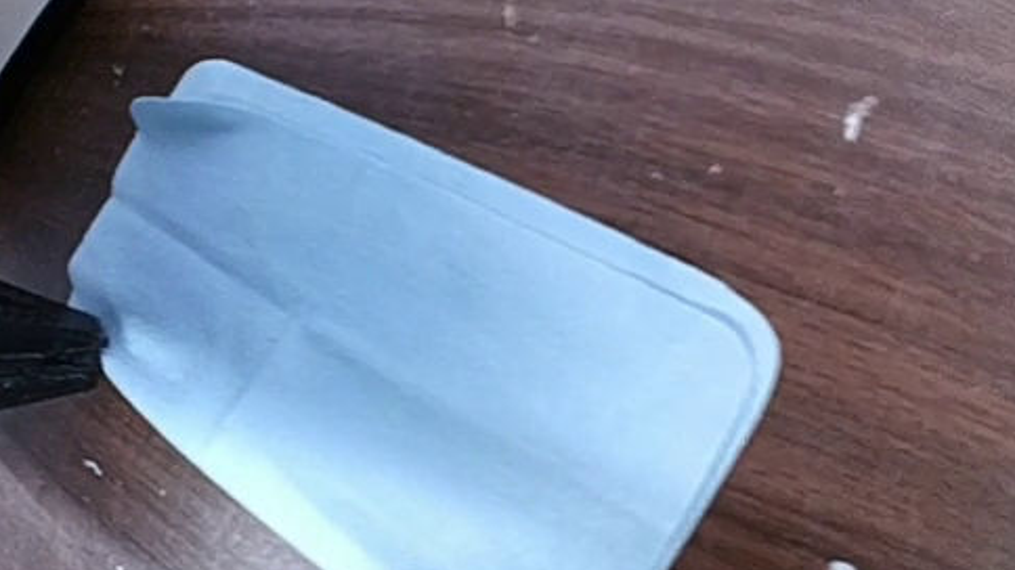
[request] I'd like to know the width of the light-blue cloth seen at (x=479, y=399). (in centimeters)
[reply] 7.0 cm.
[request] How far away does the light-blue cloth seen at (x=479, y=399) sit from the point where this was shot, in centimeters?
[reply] 10.9 cm.
